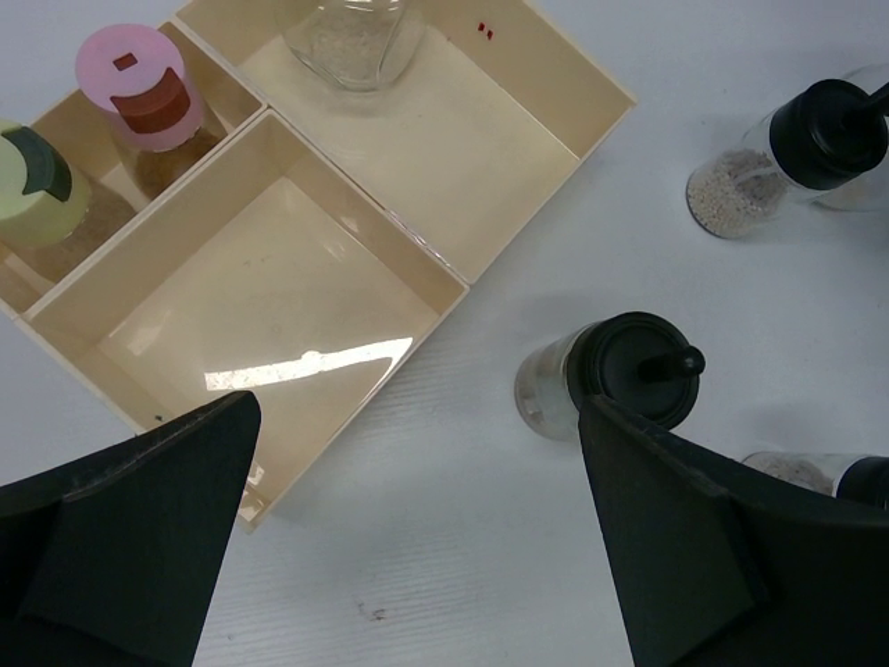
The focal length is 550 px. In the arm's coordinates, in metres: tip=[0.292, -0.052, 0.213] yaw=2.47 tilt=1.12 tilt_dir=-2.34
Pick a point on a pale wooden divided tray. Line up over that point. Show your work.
Pale wooden divided tray: pixel (285, 277)
Going straight down, the gripper lands at: (369, 440)
Gap right in the picture ≈ -0.057 m
Gap up in the picture ≈ 0.102 m
Picture right, in the arm's axes = (cos(yaw), sin(yaw)) = (cos(2.47), sin(2.47)) = (-0.783, 0.622)
Picture up, in the arm's axes = (-sin(yaw), cos(yaw)) = (-0.622, -0.783)
Move = gap right × picture right + gap up × picture up = -0.057 × (-0.783, 0.622) + 0.102 × (-0.622, -0.783) = (-0.019, -0.115) m
Target = tip + move = (0.292, -0.052) + (-0.019, -0.115) = (0.273, -0.167) m
Distance to move = √((-0.019)² + (-0.115)²) = 0.117 m
Already lined up (within 0.02 m)? 0.117 ≥ 0.02, so no
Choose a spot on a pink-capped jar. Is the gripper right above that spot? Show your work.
Pink-capped jar: pixel (131, 66)
Going straight down, the gripper lands at: (369, 440)
Gap right in the picture ≈ -0.121 m
Gap up in the picture ≈ 0.160 m
Picture right, in the arm's axes = (cos(yaw), sin(yaw)) = (cos(2.47), sin(2.47)) = (-0.783, 0.622)
Picture up, in the arm's axes = (-sin(yaw), cos(yaw)) = (-0.622, -0.783)
Move = gap right × picture right + gap up × picture up = -0.121 × (-0.783, 0.622) + 0.160 × (-0.622, -0.783) = (-0.005, -0.201) m
Target = tip + move = (0.292, -0.052) + (-0.005, -0.201) = (0.287, -0.253) m
Distance to move = √((-0.005)² + (-0.201)²) = 0.201 m
Lined up (within 0.02 m)? 0.201 ≥ 0.02, so no
